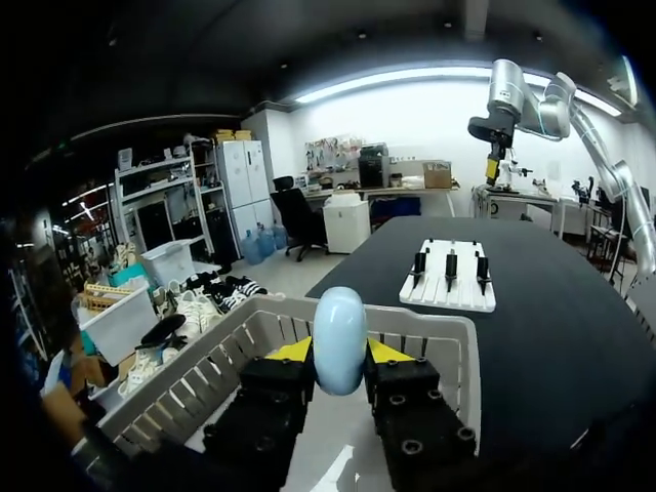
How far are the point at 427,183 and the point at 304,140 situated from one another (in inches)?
98.34

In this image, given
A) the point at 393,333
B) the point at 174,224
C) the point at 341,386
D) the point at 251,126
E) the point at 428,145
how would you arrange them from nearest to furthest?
the point at 341,386
the point at 393,333
the point at 174,224
the point at 428,145
the point at 251,126

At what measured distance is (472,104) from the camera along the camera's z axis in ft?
7.018

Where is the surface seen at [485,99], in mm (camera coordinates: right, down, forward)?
(2090, -2327, 2005)

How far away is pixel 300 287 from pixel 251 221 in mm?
1765

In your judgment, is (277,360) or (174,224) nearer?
(277,360)

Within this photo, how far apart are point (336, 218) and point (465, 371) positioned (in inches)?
97.91

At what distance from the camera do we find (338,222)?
2.559 metres

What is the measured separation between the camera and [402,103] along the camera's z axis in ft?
8.645

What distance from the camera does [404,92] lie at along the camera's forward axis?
2.546 metres

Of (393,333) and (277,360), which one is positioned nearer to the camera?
(277,360)

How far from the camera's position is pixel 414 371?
0.073 meters

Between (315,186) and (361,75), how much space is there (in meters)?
2.021

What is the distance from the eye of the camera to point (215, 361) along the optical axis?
182 mm

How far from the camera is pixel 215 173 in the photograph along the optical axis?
274.5 centimetres

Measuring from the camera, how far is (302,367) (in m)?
0.079

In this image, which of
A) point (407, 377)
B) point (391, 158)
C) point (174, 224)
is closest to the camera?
point (407, 377)

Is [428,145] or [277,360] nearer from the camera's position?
[277,360]

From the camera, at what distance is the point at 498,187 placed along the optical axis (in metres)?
1.991

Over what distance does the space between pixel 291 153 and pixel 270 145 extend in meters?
0.560

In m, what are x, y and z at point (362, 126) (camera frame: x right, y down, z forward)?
(0.315, -2.153, 3.066)

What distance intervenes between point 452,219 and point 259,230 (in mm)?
2804

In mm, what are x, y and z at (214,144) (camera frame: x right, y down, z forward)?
(-2004, -1785, 2601)
